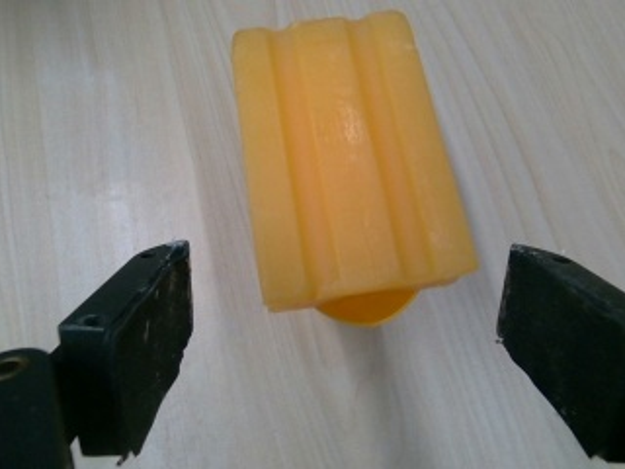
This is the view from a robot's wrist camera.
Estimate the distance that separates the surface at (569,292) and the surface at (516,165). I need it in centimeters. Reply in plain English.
In the real scene, the surface at (569,292) and the surface at (516,165) are separated by 18.8 cm, point to point.
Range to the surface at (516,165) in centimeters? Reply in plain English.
Seen from the camera, the surface at (516,165) lies at a depth of 24.4 cm.
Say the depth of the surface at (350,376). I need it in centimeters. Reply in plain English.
The photo places the surface at (350,376) at a depth of 20.9 cm.
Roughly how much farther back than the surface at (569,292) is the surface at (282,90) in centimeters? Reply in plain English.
The difference in camera distance, the surface at (282,90) minus the surface at (569,292), is 7.9 cm.
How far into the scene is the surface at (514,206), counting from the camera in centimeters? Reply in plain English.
The range from the camera to the surface at (514,206) is 23.6 cm.
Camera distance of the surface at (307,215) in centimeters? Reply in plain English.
The surface at (307,215) sits 14.2 cm from the camera.
